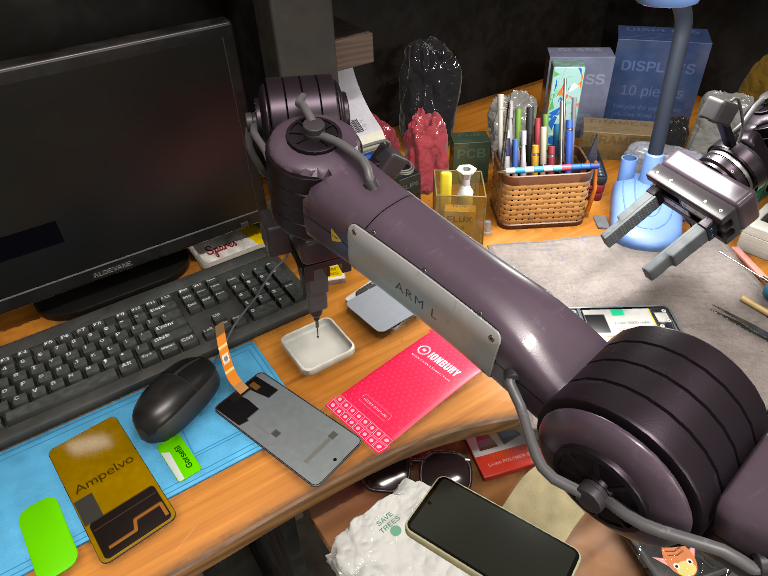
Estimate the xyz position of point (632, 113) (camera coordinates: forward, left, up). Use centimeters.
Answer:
(110.6, -46.0, 32.3)

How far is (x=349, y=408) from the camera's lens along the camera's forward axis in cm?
64.3

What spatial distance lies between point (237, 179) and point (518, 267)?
400 mm

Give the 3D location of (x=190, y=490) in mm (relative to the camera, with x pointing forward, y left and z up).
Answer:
(578, 187, -196)

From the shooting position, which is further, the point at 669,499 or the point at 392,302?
the point at 392,302

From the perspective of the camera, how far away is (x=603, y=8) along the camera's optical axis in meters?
1.345

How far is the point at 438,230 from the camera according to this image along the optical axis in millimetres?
379

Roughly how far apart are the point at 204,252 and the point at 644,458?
712 mm

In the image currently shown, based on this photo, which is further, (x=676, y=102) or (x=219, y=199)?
(x=676, y=102)

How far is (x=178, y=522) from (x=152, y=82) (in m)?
0.475

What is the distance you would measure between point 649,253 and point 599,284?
0.106m

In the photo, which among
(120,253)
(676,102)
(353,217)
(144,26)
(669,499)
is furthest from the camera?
(676,102)

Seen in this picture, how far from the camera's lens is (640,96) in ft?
3.553

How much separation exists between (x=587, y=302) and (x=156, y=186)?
0.563 meters

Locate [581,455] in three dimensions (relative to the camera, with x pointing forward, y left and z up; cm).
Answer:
(29.9, -9.9, -8.4)

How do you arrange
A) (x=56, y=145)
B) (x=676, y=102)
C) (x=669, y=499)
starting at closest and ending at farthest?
(x=669, y=499) < (x=56, y=145) < (x=676, y=102)

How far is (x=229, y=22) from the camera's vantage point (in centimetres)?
69.7

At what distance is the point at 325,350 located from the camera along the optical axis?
713 millimetres

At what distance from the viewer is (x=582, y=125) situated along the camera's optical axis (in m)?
1.073

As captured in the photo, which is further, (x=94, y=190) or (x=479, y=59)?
(x=479, y=59)

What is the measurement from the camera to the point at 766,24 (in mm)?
1091

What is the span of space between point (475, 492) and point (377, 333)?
0.721ft

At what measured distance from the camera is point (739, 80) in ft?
3.834
